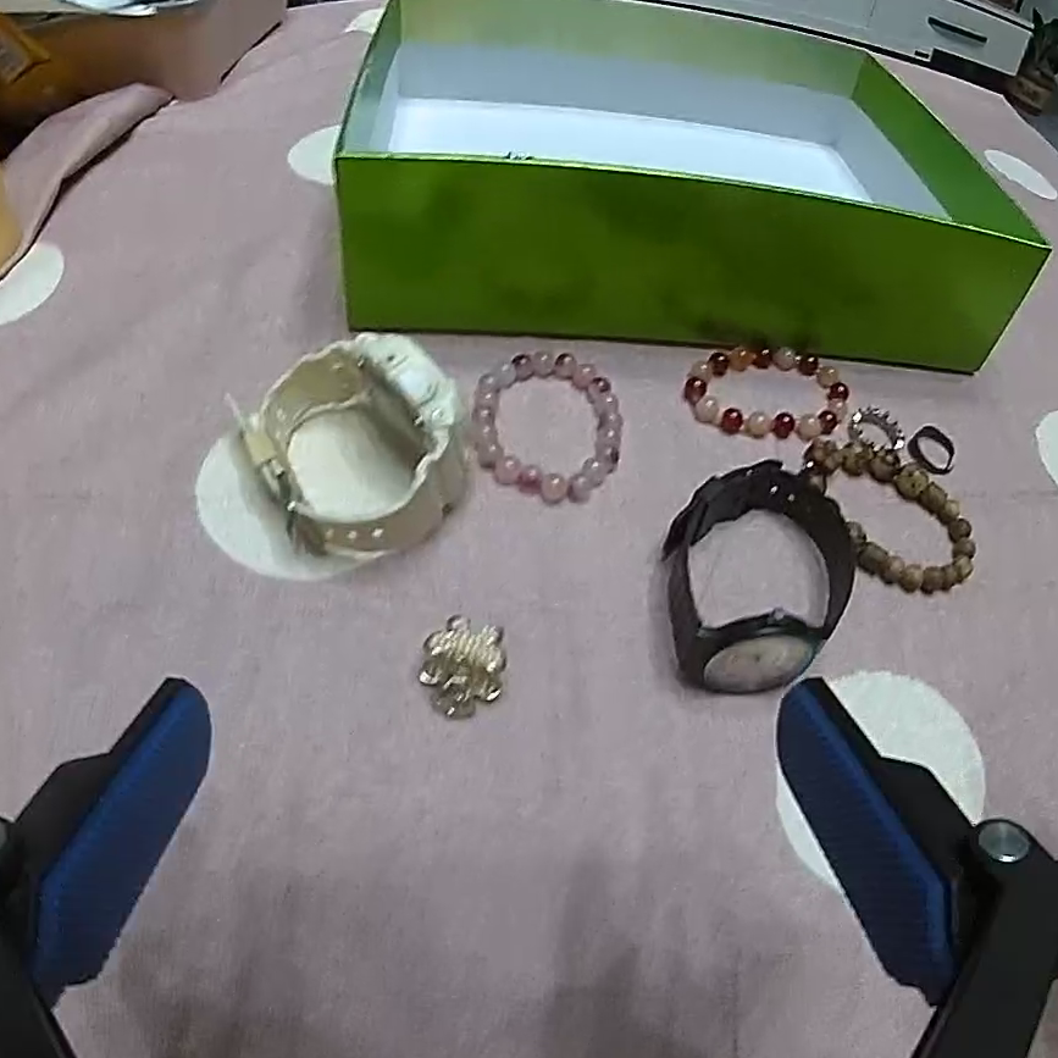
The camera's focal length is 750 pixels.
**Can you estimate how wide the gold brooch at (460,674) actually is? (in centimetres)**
The gold brooch at (460,674) is approximately 2.0 cm in width.

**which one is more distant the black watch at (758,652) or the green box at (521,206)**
In terms of distance to the camera, between the black watch at (758,652) and the green box at (521,206) the larger belongs to the green box.

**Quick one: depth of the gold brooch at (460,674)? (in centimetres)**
The gold brooch at (460,674) lies at roughly 18.2 cm from the camera.

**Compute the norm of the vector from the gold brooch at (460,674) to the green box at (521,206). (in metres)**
The real-world distance between the gold brooch at (460,674) and the green box at (521,206) is approximately 0.142 m.

